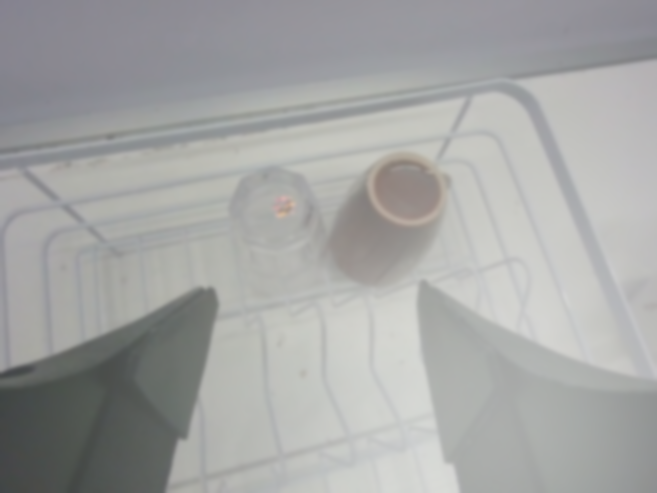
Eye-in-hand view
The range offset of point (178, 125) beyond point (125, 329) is 225 mm.
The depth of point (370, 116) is 341 mm.
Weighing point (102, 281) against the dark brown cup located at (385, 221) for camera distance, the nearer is the dark brown cup located at (385, 221).
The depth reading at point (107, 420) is 85 mm.
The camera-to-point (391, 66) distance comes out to 360 mm.
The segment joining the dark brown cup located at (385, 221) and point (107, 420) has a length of 145 mm.
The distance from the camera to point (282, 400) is 271 mm.
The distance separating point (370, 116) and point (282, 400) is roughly 236 mm.
